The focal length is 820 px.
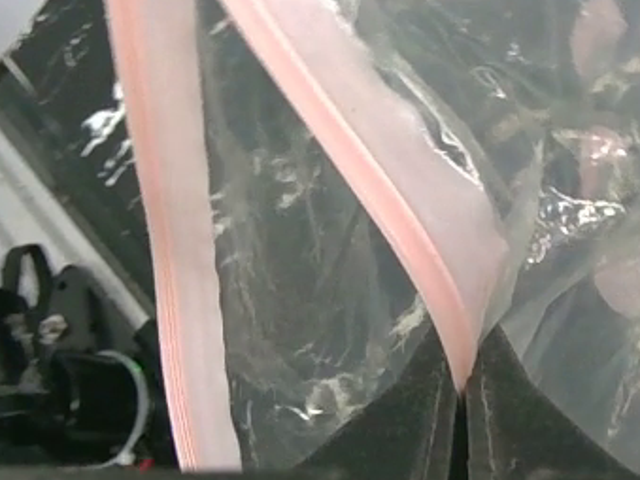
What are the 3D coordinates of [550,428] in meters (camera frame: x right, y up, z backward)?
(0.026, -0.021, -0.090)

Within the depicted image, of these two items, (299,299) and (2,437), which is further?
(299,299)

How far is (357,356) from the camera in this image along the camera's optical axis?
422mm

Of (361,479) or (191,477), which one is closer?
(191,477)

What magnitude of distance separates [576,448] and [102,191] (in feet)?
1.647

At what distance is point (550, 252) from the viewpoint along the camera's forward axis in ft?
1.157

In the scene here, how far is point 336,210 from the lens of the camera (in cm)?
42.9

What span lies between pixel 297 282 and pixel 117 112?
0.201 metres

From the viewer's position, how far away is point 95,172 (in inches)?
22.18

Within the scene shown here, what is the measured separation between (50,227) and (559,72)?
36.3 cm

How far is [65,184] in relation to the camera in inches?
22.71

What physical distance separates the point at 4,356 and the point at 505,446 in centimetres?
34.5

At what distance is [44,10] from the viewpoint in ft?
2.048

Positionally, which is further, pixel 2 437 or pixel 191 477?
pixel 2 437

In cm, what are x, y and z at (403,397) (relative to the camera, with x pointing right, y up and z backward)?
(1.1, -2.0, -10.2)

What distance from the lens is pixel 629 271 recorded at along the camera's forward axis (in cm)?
34.6

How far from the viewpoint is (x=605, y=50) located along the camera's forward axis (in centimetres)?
34.9

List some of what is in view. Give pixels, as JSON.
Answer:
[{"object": "pink zipper", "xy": [293, 10]}]
